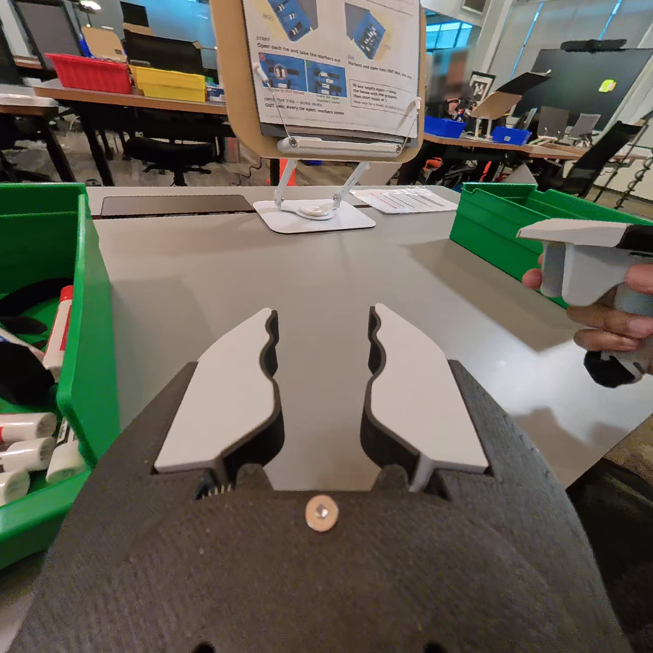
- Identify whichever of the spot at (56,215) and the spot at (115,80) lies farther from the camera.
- the spot at (115,80)
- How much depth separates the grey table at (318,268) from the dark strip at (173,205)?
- 4.5 inches
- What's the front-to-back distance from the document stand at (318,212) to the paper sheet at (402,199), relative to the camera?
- 7.2 inches
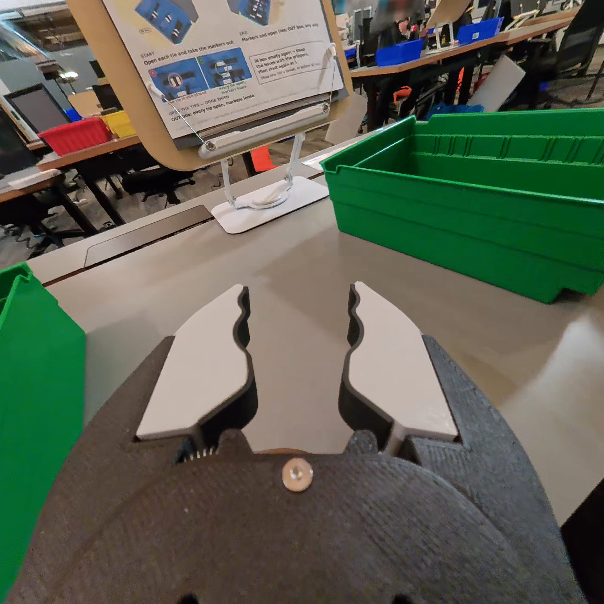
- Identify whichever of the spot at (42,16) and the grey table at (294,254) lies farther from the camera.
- the spot at (42,16)
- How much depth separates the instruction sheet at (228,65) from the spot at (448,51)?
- 60.5 inches
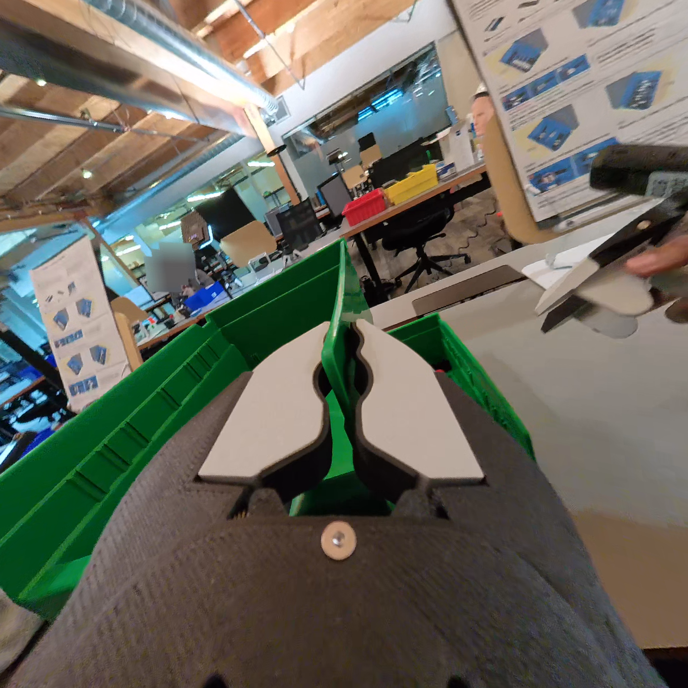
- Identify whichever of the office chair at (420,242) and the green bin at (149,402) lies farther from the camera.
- the office chair
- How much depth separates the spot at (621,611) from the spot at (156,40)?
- 88.4 inches
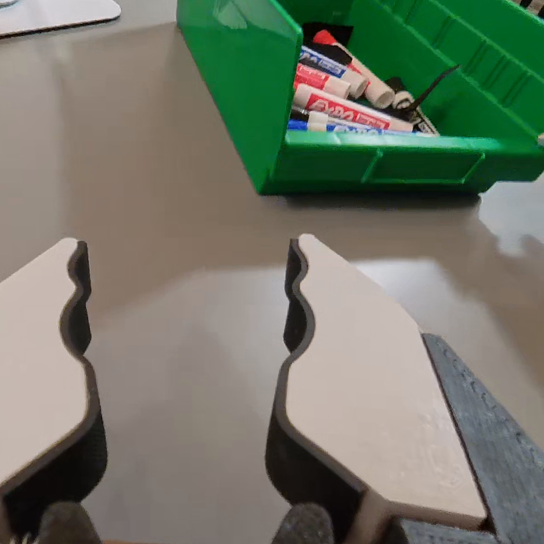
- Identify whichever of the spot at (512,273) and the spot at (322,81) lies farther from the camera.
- the spot at (322,81)
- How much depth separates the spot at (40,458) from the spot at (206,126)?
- 10.8 inches
